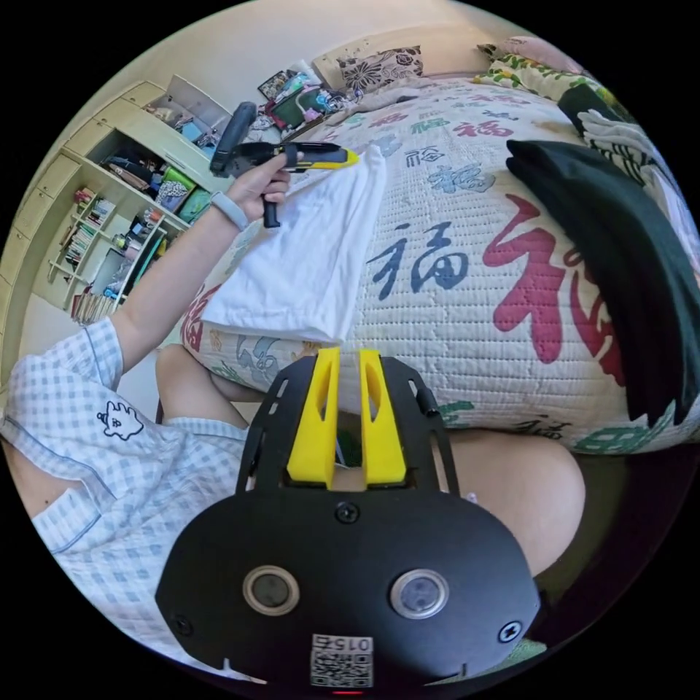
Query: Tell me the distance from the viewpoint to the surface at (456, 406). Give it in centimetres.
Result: 15.5
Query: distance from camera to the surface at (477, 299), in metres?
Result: 0.132
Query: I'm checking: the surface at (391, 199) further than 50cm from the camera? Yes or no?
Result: No.
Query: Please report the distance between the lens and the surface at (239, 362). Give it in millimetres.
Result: 323
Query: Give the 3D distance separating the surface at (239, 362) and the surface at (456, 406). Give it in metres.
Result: 0.328
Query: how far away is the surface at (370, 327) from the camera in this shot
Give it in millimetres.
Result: 173
